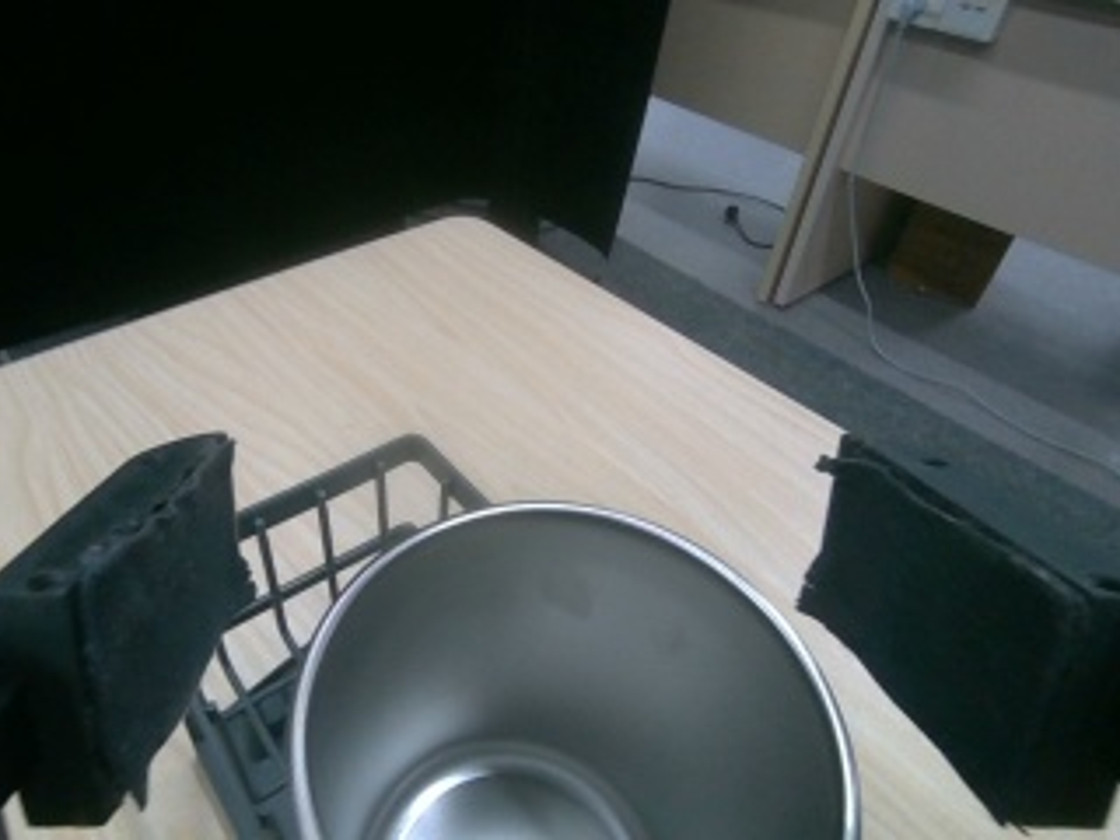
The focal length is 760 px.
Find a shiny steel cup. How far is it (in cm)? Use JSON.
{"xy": [561, 701], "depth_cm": 16.9}
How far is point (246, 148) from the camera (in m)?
1.015
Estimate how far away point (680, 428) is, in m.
0.401
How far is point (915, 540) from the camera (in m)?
0.079
